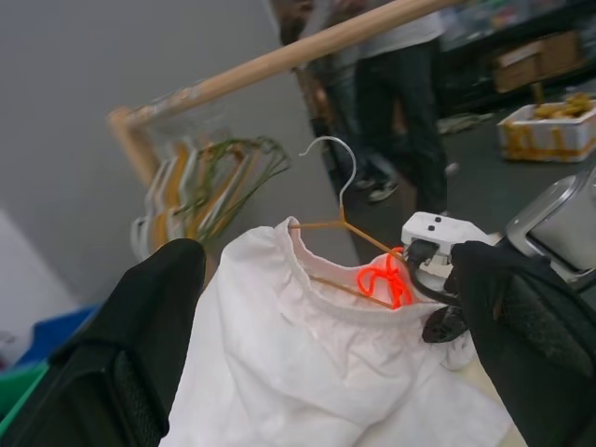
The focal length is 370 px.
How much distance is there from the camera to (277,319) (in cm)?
33.9

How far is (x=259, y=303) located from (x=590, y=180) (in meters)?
0.281

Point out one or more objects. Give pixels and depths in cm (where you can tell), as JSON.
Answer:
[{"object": "single wire hanger", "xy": [342, 220]}, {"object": "orange-red drawstring", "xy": [394, 288], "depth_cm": 34.5}]

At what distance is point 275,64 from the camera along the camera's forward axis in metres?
0.484

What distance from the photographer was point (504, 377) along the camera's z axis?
0.250ft

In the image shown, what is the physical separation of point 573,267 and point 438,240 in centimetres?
9.4

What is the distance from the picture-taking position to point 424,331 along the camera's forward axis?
0.324m

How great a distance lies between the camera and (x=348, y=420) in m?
0.303

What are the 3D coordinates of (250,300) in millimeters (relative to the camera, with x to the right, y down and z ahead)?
(-44, 71, 348)

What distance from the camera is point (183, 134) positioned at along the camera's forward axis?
526 millimetres

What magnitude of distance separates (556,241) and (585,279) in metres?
0.036

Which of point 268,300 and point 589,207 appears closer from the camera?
point 589,207

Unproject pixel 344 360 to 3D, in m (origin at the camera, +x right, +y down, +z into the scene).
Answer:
(0.042, 0.121, 0.326)

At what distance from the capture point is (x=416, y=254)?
28.9 centimetres

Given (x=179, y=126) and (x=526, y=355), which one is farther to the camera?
(x=179, y=126)

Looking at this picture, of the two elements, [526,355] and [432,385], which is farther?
[432,385]

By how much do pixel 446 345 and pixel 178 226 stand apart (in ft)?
1.032

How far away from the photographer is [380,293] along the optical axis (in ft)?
1.177
